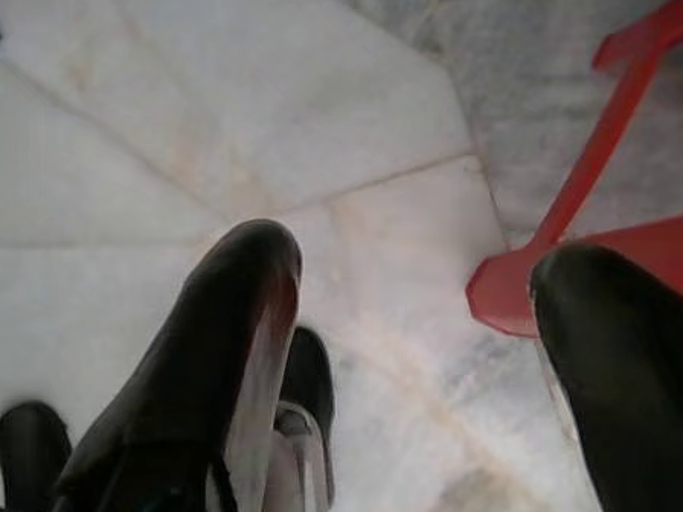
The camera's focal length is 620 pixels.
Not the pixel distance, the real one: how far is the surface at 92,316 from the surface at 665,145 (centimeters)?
62.0 centimetres.
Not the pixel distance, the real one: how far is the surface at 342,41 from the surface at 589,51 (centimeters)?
25.6 centimetres.
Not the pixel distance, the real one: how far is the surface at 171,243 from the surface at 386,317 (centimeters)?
23.5 centimetres.
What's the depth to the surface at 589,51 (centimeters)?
63.9 centimetres.
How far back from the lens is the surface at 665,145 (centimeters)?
64.0 centimetres.
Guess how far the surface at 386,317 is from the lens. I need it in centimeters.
63.8 centimetres.
